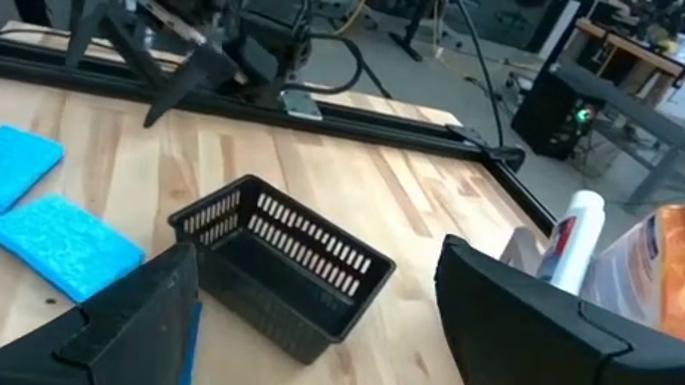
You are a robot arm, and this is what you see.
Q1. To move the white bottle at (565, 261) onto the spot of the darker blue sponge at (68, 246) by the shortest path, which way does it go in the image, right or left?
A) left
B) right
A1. A

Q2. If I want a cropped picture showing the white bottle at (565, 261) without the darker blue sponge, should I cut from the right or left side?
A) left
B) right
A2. A

